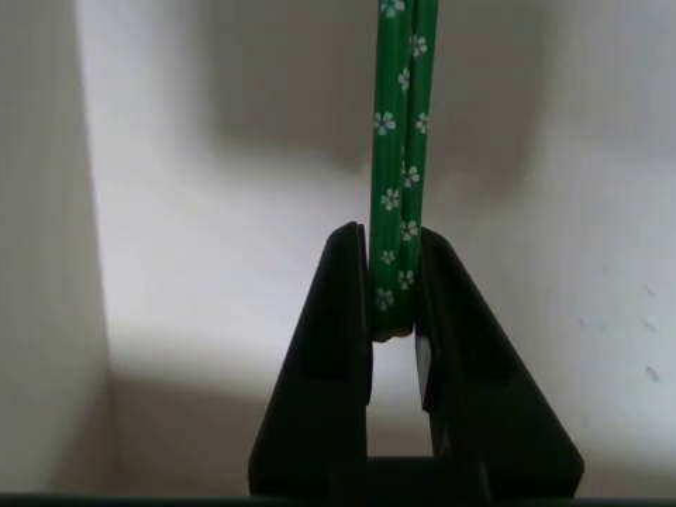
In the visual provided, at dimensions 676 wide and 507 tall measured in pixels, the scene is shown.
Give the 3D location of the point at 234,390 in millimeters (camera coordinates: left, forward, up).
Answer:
(44, 200, -59)

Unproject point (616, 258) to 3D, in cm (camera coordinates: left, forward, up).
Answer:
(-9.0, 14.6, -0.2)

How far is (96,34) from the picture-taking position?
13.8 cm

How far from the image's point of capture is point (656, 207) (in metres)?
0.14

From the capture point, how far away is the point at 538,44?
0.392 feet

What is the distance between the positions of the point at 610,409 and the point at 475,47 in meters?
0.15

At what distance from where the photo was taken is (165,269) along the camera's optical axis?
175 millimetres

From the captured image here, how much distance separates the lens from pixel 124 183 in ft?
0.52

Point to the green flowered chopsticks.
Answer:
(396, 127)

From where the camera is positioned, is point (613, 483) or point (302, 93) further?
point (613, 483)

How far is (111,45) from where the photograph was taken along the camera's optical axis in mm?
138

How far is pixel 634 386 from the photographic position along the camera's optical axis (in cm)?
17.0

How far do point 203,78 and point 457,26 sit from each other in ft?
0.24

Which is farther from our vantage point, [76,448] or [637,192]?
[76,448]

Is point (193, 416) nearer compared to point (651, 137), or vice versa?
point (651, 137)

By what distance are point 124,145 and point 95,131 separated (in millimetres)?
10

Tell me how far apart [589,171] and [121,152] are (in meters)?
0.15

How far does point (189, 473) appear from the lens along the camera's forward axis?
0.23 meters
